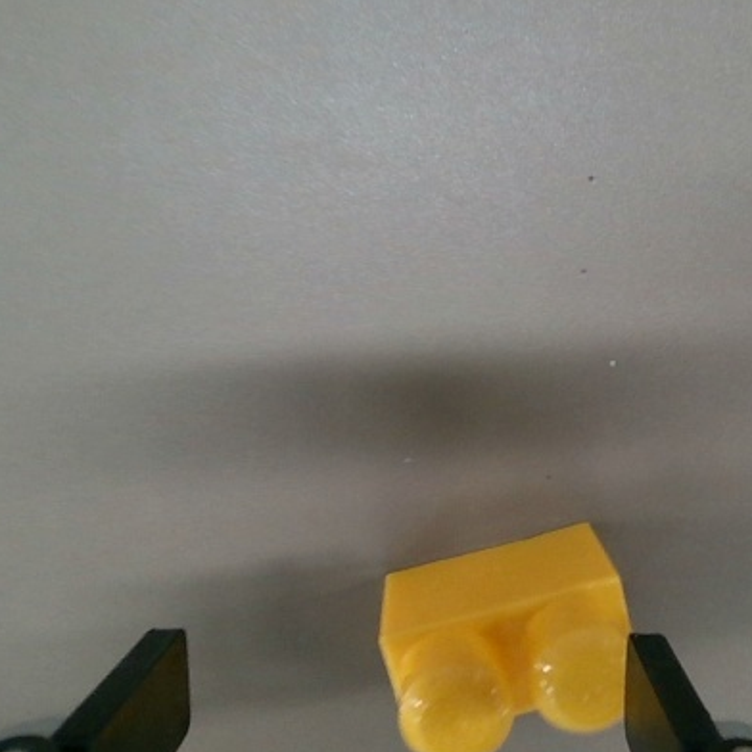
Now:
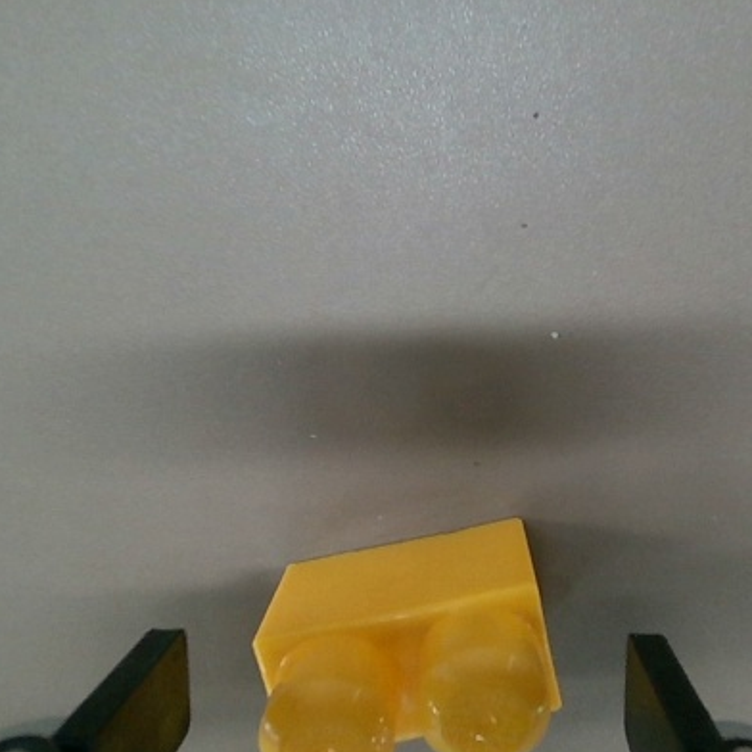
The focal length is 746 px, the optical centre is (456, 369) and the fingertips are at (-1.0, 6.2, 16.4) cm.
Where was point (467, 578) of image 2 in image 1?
[554, 575]
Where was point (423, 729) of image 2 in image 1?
[536, 703]
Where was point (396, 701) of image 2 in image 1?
[510, 680]
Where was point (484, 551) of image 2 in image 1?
[564, 551]
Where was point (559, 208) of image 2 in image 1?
[611, 252]
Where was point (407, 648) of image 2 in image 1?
[513, 636]
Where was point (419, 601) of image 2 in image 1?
[516, 596]
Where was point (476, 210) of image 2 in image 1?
[533, 251]
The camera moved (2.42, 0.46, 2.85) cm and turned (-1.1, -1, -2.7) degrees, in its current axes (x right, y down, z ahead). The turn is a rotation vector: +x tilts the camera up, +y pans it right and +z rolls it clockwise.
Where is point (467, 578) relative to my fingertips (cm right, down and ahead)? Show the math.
Match in image 1: (554, 575)
Lens distortion: small
With the camera's turn undone = (554, 575) rotated by (1.1, 1, 2.7) degrees = (557, 565)
Parallax in x = 557 - 467 = 90 px
Pixels from centre = 557 - 456 = 101 px
Depth = (focal length × move right - pixels from centre × move ahead) / parallax = (746 × 2.42 - 101 × 2.85) / 90 = (1805.32 - 287.85) / 90 = 1517.47 / 90 = 16.9 cm
Right of the camera = (x - centre x) × depth / focal length = (467 - 456) × 16.9 / 746 = 0.2 cm
Down from the camera = (y - centre y) × depth / focal length = (578 - 369) × 16.9 / 746 = 4.7 cm
Offset = (right, down, depth) - fingertips = (0.2, 4.7, 16.9) - (-1.0, 6.2, 16.4) = (1.2, -1.5, 0.5) cm
Between the fingers? maybe
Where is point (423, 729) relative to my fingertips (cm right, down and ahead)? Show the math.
Match in image 1: (536, 703)
Lens distortion: small
With the camera's turn undone = (536, 703) rotated by (1.1, 1, 2.7) degrees = (533, 690)
Parallax in x = 533 - 423 = 110 px
Pixels from centre = 533 - 456 = 77 px
Depth = (focal length × move right - pixels from centre × move ahead) / parallax = (746 × 2.42 - 77 × 2.85) / 110 = (1805.32 - 219.45) / 110 = 1585.87 / 110 = 14.4 cm
Right of the camera = (x - centre x) × depth / focal length = (423 - 456) × 14.4 / 746 = -0.6 cm
Down from the camera = (y - centre y) × depth / focal length = (729 - 369) × 14.4 / 746 = 6.9 cm
Offset = (right, down, depth) - fingertips = (-0.6, 6.9, 14.4) - (-1.0, 6.2, 16.4) = (0.4, 0.7, -2.0) cm
Between the fingers? yes
